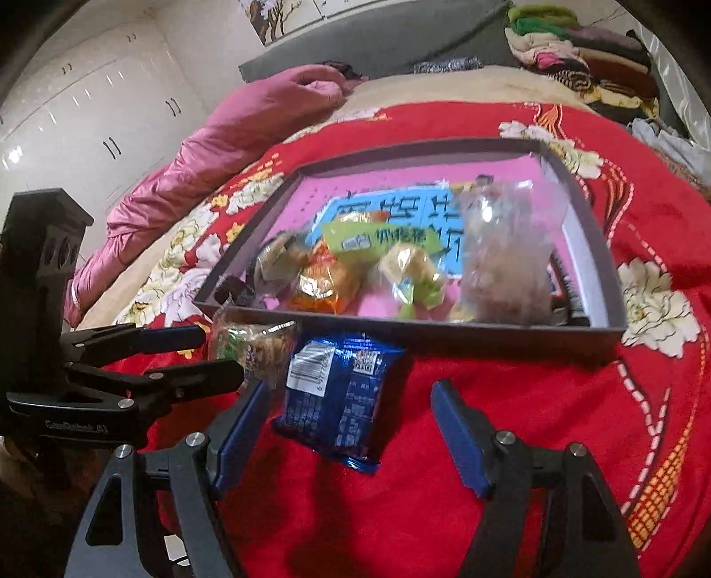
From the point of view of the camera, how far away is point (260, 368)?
0.154 m

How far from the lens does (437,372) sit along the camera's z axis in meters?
0.130

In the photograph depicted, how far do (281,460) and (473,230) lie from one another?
158mm

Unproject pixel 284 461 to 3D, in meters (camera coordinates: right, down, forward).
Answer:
(-0.040, 0.087, 0.138)

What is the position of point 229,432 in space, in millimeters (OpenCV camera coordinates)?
(-40, 40, 76)

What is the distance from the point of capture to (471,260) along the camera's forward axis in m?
0.107

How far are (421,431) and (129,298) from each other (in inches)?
22.69

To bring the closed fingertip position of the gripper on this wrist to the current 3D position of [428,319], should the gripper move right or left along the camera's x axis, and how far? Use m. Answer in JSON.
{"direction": "right", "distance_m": 0.038}

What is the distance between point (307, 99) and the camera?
0.672 meters

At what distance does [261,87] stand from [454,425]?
93.1 centimetres

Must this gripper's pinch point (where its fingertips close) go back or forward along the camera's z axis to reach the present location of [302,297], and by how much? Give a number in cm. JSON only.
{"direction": "forward", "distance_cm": 4.4}

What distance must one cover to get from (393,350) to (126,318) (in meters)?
0.398

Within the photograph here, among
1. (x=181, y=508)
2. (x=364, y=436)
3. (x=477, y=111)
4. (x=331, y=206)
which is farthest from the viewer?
(x=477, y=111)

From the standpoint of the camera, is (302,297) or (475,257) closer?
(475,257)

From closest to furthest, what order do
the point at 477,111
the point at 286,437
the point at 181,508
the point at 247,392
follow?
the point at 181,508 < the point at 247,392 < the point at 286,437 < the point at 477,111

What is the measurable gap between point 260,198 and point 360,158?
5.90 inches

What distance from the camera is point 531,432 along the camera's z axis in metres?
0.096

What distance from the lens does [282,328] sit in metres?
0.157

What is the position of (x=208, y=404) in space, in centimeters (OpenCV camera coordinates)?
(-10.9, 7.0, 17.6)

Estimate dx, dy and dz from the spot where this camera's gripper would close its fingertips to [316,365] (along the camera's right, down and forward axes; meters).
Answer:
(-0.019, -0.009, 0.007)

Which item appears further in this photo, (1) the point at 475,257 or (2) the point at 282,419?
(2) the point at 282,419

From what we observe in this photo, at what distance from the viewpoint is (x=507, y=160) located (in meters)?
0.215

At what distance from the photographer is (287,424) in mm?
137

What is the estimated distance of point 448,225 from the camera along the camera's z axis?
0.647 feet

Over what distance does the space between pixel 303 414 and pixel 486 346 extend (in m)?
0.098

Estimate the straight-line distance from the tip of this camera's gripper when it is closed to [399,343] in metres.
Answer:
0.032

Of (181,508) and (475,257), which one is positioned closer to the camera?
(181,508)
